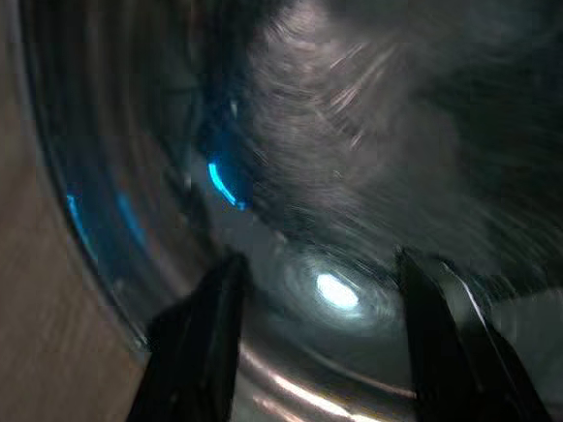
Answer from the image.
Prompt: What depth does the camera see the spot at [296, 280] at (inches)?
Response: 4.6 inches

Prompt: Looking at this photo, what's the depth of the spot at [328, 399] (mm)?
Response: 115 millimeters

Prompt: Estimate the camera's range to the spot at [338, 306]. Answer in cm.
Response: 12.2 centimeters

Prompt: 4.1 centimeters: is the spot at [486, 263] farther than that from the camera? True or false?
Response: true

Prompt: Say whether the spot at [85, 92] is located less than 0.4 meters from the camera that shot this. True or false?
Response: true

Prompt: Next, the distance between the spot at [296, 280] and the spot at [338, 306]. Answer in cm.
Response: 1.6 centimeters

